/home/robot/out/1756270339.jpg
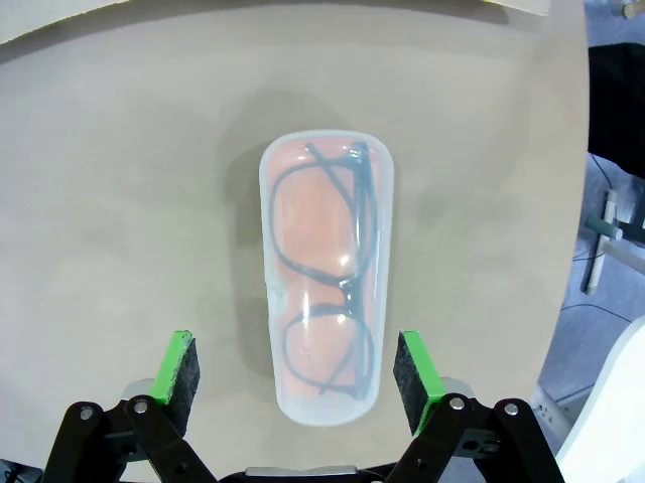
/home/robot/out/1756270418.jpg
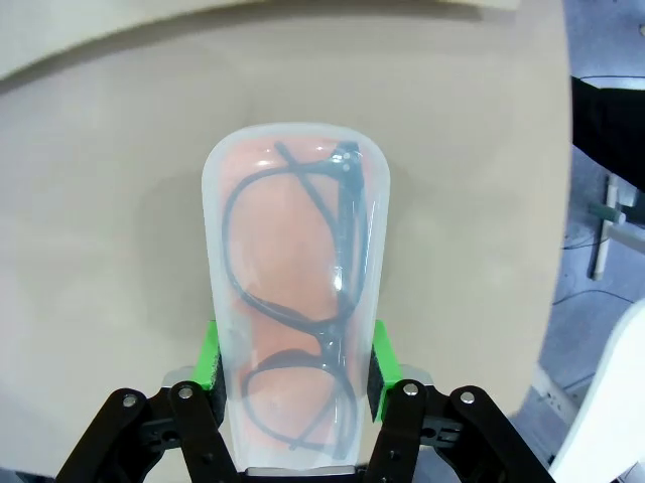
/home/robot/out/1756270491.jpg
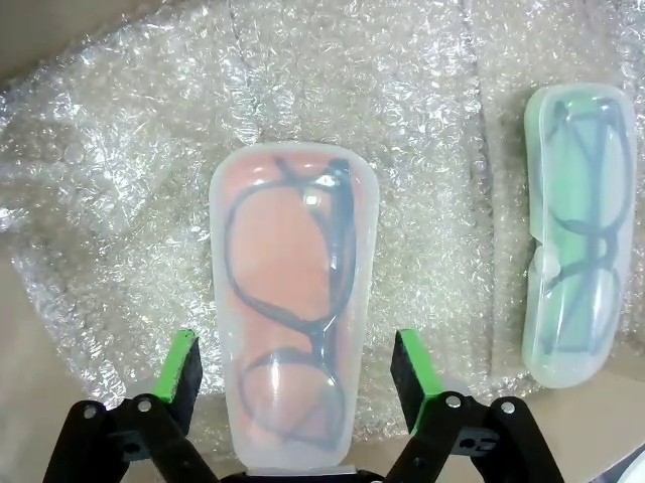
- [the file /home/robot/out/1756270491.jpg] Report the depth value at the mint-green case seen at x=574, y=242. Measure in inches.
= 5.6
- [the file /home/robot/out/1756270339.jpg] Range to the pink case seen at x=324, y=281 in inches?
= 7.9
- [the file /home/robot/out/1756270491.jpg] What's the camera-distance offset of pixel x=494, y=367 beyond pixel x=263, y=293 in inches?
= 1.7
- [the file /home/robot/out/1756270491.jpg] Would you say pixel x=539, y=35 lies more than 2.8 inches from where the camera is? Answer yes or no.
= yes
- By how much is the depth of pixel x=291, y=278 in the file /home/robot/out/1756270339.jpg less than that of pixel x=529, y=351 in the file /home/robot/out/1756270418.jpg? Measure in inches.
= 2.9
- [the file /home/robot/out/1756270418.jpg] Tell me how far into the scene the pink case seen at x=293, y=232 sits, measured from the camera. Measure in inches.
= 4.7
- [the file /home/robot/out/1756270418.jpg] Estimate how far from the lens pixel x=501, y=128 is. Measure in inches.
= 7.6
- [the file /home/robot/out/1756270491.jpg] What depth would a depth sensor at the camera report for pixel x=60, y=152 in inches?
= 5.1
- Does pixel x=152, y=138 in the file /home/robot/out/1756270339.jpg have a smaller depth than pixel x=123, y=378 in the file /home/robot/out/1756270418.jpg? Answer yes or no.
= yes
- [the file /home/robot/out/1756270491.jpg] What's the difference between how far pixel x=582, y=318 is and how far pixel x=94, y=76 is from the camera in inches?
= 1.5
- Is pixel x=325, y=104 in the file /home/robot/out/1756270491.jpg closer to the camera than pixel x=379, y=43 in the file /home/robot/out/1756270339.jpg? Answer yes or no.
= yes
